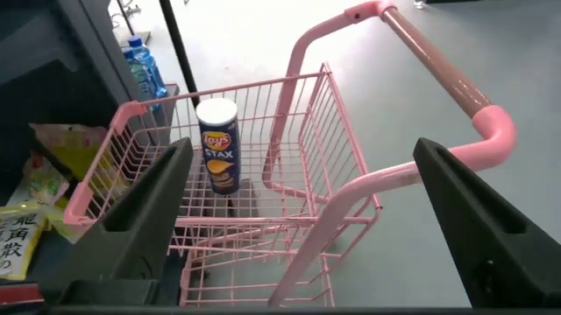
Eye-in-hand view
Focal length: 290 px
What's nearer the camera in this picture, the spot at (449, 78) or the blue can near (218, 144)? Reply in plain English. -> The spot at (449, 78), it seems.
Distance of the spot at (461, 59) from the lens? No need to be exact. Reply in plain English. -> I'd say 210 centimeters.
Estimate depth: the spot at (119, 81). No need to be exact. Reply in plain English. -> 62 centimeters or so.
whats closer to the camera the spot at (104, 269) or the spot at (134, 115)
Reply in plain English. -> The spot at (104, 269) is closer to the camera.
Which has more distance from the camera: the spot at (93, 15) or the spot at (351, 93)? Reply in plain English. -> The spot at (351, 93) is further.
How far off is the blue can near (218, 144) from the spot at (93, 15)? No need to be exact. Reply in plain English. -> Best guess: 36 centimeters.
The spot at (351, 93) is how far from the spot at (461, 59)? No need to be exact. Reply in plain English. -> I'd say 97 centimeters.
